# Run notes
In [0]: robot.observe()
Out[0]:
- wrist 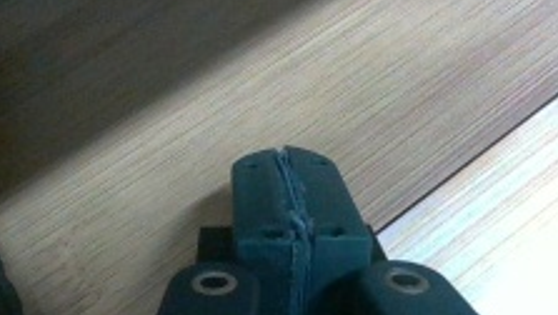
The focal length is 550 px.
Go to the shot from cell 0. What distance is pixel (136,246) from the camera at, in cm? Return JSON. {"estimate_cm": 11.5}
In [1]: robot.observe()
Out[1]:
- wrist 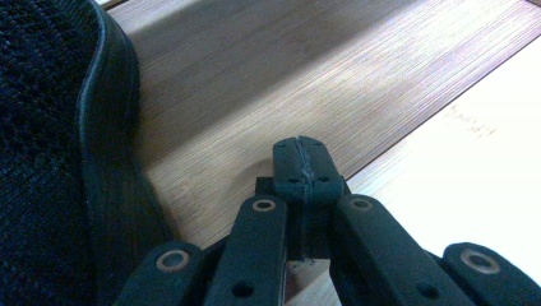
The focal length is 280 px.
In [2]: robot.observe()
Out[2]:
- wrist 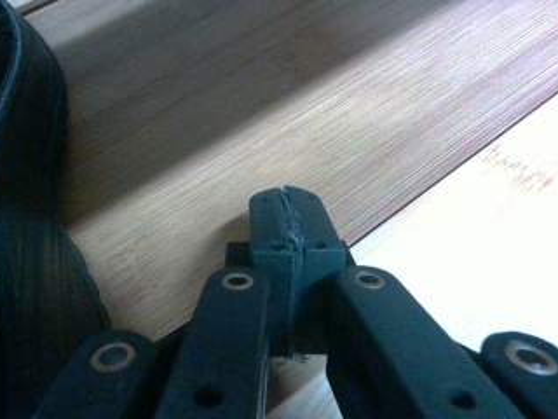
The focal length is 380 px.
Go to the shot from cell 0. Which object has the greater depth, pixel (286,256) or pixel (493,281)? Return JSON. {"estimate": "pixel (493,281)"}
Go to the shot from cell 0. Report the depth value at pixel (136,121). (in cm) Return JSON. {"estimate_cm": 13.2}
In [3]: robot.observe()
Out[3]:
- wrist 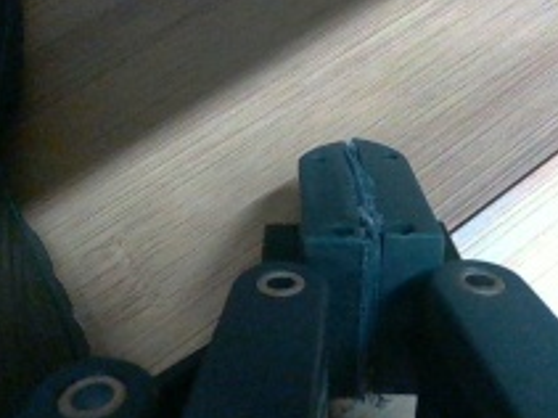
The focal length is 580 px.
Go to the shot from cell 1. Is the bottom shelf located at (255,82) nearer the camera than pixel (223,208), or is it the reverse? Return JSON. {"estimate": "pixel (223,208)"}
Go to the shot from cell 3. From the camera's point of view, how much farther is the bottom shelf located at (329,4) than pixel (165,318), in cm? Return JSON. {"estimate_cm": 2.9}
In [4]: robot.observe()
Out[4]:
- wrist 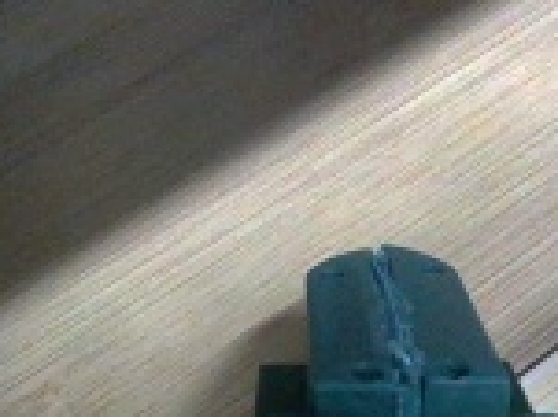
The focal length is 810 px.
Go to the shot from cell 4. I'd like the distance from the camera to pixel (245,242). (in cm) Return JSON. {"estimate_cm": 12.9}
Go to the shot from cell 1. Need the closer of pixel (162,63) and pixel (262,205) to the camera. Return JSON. {"estimate": "pixel (262,205)"}
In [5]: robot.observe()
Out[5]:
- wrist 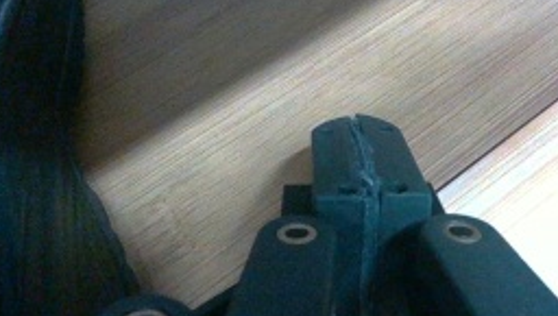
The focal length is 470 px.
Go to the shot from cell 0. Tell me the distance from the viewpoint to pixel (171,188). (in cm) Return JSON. {"estimate_cm": 12.2}
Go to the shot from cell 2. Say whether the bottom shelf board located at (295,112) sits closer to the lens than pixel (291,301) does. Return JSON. {"estimate": false}
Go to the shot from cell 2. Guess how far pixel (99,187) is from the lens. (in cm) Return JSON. {"estimate_cm": 12.8}
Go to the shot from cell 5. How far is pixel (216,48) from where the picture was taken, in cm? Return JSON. {"estimate_cm": 14.2}
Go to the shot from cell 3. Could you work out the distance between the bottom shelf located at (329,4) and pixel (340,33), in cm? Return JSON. {"estimate_cm": 1.0}
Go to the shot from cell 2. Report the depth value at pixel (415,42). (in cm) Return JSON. {"estimate_cm": 15.6}
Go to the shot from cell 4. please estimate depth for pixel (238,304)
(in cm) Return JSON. {"estimate_cm": 12.3}
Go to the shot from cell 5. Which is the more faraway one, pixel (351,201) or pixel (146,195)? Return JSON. {"estimate": "pixel (146,195)"}
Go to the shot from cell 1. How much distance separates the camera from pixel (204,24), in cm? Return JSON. {"estimate_cm": 16.9}
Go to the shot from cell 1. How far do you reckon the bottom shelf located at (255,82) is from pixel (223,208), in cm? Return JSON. {"estimate_cm": 6.7}
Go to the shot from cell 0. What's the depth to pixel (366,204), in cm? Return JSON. {"estimate_cm": 11.8}
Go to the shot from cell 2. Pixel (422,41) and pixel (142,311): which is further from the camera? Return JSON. {"estimate": "pixel (422,41)"}
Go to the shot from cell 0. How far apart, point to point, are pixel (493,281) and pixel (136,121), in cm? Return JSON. {"estimate_cm": 8.7}
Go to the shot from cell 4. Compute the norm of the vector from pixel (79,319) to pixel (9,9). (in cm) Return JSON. {"estimate_cm": 7.6}
